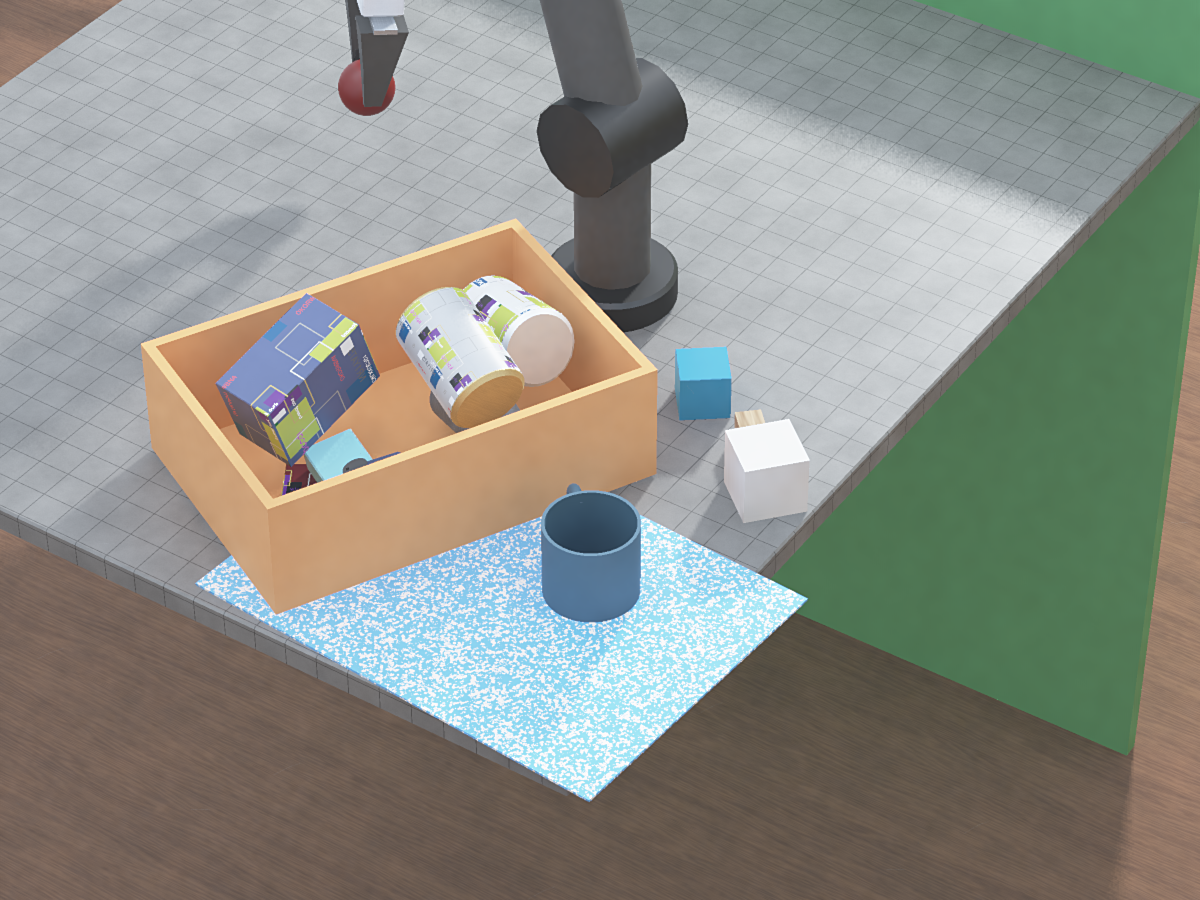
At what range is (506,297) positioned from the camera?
3241mm

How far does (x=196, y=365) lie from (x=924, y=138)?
33.31 inches

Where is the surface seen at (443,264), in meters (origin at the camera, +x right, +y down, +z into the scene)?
(-0.144, -0.171, 3.316)

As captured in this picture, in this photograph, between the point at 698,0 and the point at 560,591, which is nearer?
the point at 560,591

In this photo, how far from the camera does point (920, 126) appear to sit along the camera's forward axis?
12.050 feet

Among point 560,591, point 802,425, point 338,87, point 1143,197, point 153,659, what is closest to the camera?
point 560,591

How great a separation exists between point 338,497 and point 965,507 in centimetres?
134.1

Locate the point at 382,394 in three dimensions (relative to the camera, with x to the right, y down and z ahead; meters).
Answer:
(-0.201, -0.051, 3.330)

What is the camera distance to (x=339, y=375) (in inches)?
124.79

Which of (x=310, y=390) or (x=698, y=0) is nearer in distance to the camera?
(x=310, y=390)

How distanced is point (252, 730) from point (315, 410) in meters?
1.246

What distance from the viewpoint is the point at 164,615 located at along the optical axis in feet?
14.767

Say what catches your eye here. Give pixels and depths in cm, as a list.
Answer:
- box (298, 379): 313.3 cm
- mug (590, 555): 304.6 cm

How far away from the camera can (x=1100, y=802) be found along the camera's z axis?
4247mm

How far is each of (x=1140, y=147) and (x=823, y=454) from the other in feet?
1.951

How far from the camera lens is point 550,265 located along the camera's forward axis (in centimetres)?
328.8

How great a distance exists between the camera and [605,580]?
3.065m

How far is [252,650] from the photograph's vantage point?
445.1 centimetres
